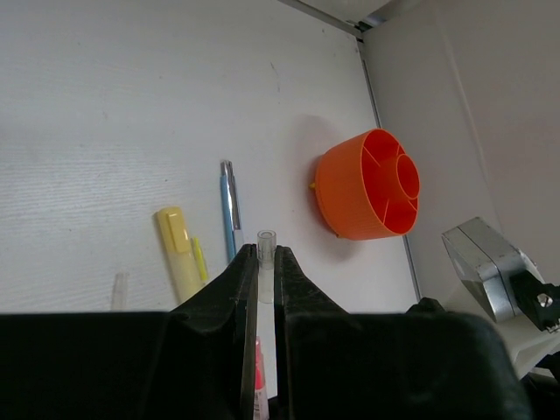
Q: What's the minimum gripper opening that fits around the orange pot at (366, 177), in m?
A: It's about 0.142 meters across.
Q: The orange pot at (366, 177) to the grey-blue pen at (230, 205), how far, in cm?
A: Around 19.0 centimeters, point to point.
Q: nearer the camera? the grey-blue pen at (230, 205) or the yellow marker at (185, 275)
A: the yellow marker
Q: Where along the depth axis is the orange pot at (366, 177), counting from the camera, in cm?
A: It's about 45.8 centimeters away.
